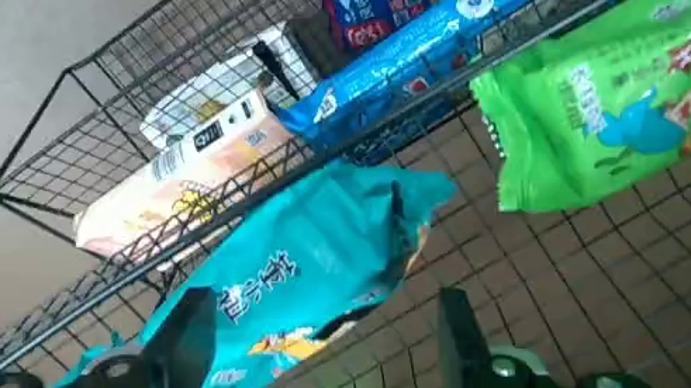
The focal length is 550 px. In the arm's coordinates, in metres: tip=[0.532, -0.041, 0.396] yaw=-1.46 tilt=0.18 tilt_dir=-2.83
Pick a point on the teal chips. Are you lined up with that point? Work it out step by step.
Teal chips: at (307, 259)
Where the gripper would land: (329, 305)
Error right in the image ≈ -0.005 m
Error up in the image ≈ 0.017 m
Image right, in the arm's axes = (cos(yaw), sin(yaw)) = (cos(-1.46), sin(-1.46)) = (0.111, -0.994)
Image up, in the arm's axes = (-sin(yaw), cos(yaw)) = (0.994, 0.111)
Move = error right × image right + error up × image up = -0.005 × (0.111, -0.994) + 0.017 × (0.994, 0.111) = (0.016, 0.007) m
Target = tip + move = (0.532, -0.041) + (0.016, 0.007) = (0.548, -0.034) m
Distance to move = √(0.016² + 0.007²) = 0.017 m
Lined up (within 0.02 m)? 0.017 < 0.02, so yes
